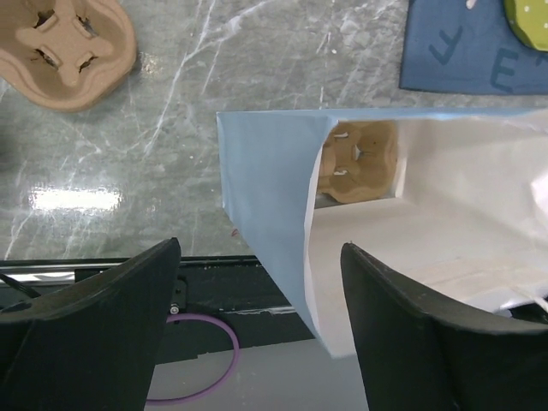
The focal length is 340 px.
(1) Quick one: lateral offset from the jaws to the brown cup carrier at (67, 50) in cm?
Solution: left: 18.0
(2) How far does the bag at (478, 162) sit to either side of the jaws in cm?
Solution: right: 19.3
(3) Would moving the gripper 30cm in its pointing direction leave it still before the brown cup carrier at (67, 50)? (yes/no)
Solution: no
